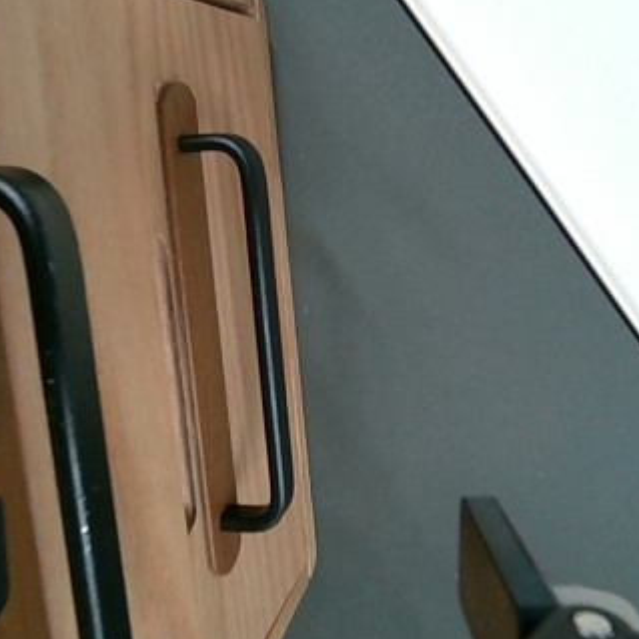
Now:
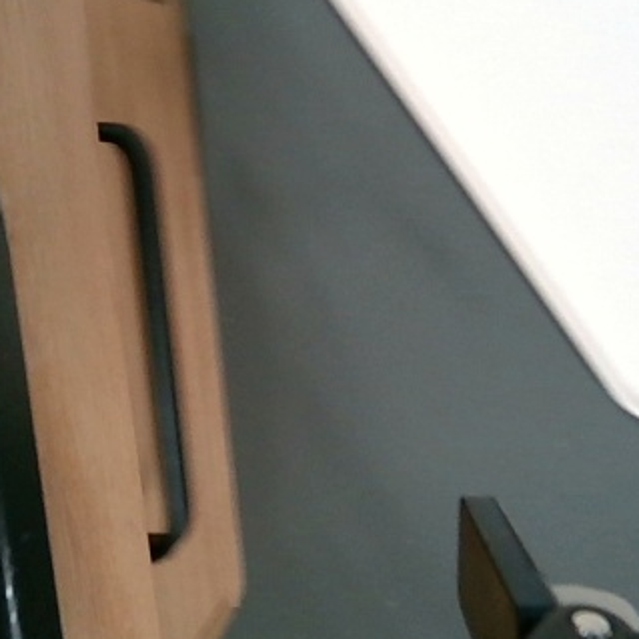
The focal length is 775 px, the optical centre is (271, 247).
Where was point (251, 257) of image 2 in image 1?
[329, 252]
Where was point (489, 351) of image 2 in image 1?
[556, 342]
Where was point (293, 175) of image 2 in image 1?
[371, 175]
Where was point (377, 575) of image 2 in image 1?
[444, 550]
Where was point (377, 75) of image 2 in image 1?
[453, 82]
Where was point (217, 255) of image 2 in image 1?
[297, 249]
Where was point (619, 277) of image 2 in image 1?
out of view
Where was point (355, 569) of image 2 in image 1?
[423, 544]
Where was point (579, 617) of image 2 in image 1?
on the gripper
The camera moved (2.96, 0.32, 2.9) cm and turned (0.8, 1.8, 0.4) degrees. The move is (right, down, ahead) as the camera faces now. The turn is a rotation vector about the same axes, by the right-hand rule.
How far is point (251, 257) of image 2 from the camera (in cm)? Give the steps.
In image 1: (329, 252)
Lens distortion: small
Without the rotation = (329, 252) rotated by (-0.8, -1.8, -0.4) degrees = (305, 262)
Shift in x = 305 − 251 = 54 px
Pixels from centre = 305 − 271 = 34 px
Depth = (focal length × move right − pixels from centre × move ahead) ÷ shift = (775 × 2.96 − 34 × 2.9) ÷ 54 = (2294 − 98.6) ÷ 54 = 2195.4 ÷ 54 = 40.7 cm
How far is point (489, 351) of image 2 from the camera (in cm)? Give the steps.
In image 1: (556, 342)
Lens distortion: small
Without the rotation = (556, 342) rotated by (-0.8, -1.8, -0.4) degrees = (530, 350)
Shift in x = 530 − 489 = 41 px
Pixels from centre = 530 − 271 = 259 px
Depth = (focal length × move right − pixels from centre × move ahead) ÷ shift = (775 × 2.96 − 259 × 2.9) ÷ 41 = (2294 − 751.1) ÷ 41 = 1542.9 ÷ 41 = 37.6 cm
